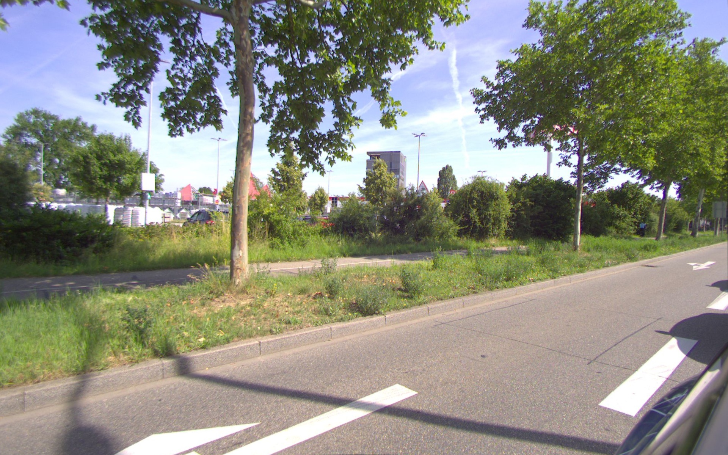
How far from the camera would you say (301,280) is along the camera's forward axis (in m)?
7.76

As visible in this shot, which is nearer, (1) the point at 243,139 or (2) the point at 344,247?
(1) the point at 243,139

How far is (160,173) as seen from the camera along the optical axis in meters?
50.8

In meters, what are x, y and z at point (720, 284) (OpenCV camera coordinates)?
(9.15, 1.51, 9.52)

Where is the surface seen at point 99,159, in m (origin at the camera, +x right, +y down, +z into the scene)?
(-19.58, -4.65, 28.39)

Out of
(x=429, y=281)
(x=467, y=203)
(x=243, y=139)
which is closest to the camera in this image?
(x=243, y=139)

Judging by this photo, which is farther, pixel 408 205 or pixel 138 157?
pixel 138 157

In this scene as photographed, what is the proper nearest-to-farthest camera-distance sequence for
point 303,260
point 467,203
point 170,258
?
point 170,258 < point 303,260 < point 467,203

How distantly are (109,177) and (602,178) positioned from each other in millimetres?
37805

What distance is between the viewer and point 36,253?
1005 centimetres

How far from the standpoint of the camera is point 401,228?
768 inches

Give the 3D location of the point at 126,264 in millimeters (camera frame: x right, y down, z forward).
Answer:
(-6400, 1095, 10331)

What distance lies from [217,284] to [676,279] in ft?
39.7

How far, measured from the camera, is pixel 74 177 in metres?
28.0

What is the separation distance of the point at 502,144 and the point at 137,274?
14.5 m

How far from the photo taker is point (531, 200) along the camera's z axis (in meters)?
27.4

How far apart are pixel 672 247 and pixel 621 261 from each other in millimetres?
8027

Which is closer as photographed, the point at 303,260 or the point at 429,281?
the point at 429,281

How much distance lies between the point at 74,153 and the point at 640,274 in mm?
34599

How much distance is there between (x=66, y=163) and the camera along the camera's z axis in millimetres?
27725

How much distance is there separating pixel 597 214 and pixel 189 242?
36074 mm

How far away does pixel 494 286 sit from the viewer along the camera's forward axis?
7842 millimetres

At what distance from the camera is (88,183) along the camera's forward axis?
2855 centimetres
